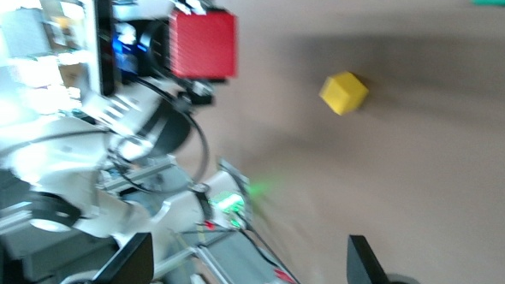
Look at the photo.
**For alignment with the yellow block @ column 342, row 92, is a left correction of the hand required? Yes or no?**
no

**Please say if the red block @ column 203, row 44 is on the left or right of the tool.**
left

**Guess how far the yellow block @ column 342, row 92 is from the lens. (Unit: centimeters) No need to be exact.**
56 cm

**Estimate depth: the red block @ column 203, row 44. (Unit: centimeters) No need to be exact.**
26 cm

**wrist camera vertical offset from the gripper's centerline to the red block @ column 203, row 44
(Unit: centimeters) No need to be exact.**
up: 11 cm

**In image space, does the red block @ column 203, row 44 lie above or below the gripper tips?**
above

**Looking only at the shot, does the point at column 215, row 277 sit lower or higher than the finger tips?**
lower

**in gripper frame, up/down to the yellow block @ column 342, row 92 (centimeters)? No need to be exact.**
up: 6 cm

